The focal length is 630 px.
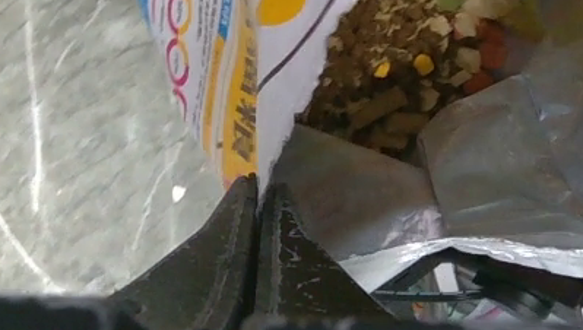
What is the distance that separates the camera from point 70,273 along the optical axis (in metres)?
0.359

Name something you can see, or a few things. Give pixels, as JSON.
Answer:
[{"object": "food", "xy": [406, 28]}]

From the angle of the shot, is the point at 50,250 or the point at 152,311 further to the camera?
the point at 50,250

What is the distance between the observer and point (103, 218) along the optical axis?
0.361 meters

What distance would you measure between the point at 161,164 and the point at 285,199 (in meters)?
0.255

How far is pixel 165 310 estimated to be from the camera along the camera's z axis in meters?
0.077

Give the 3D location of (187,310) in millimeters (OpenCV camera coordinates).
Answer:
(-12, 17, 77)

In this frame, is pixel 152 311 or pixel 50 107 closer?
pixel 152 311

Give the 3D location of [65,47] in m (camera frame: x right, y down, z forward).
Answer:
(-0.120, -0.063, 0.330)

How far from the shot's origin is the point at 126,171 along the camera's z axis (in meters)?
0.363

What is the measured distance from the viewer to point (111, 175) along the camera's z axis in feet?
1.176

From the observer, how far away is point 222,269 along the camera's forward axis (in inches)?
3.67

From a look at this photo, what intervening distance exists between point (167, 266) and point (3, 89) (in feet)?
0.868

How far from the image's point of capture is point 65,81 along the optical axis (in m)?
0.334

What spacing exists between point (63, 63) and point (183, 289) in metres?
0.278

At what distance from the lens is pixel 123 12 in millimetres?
342
